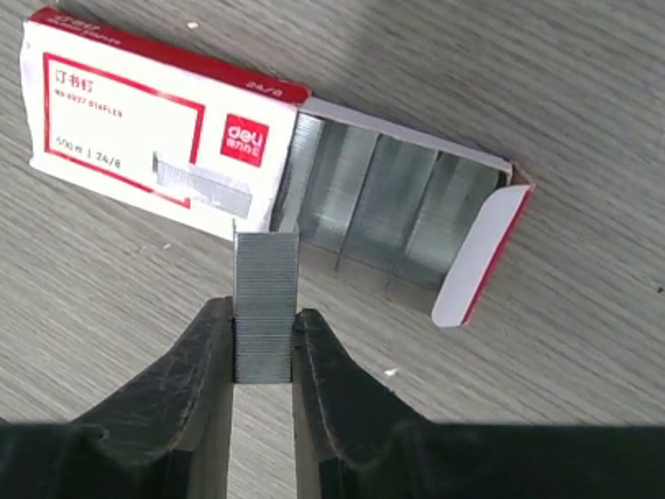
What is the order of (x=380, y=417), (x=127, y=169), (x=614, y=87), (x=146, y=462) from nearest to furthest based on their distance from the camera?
(x=146, y=462)
(x=380, y=417)
(x=614, y=87)
(x=127, y=169)

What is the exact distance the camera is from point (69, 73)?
0.470ft

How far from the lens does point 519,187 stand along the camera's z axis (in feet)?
0.419

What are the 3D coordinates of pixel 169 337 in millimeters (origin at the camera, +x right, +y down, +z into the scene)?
(-50, 27, 193)

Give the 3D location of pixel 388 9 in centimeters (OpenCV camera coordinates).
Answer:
(1.1, -4.8, 12.8)

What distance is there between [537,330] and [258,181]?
74 mm

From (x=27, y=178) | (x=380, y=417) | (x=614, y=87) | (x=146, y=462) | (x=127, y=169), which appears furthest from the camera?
(x=27, y=178)

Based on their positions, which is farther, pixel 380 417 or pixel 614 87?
pixel 614 87

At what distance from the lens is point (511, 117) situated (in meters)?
0.132

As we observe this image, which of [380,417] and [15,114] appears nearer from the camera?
[380,417]

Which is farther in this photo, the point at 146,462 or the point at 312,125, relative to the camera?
the point at 312,125

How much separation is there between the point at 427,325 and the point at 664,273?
0.053 meters

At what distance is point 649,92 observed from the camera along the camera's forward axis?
0.404 ft

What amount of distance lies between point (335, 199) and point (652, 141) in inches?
2.48

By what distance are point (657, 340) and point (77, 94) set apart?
143 millimetres

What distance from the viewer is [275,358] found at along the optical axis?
0.130 m

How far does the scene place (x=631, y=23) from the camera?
0.118 m

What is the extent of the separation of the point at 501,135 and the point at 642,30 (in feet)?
0.101

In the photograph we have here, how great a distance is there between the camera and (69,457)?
0.120ft

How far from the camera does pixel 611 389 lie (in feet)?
0.516

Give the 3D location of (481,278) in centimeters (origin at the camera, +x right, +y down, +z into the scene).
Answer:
(3.2, 0.6, 14.1)

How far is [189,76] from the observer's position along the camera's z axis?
135 mm

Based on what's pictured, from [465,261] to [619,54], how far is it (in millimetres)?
48
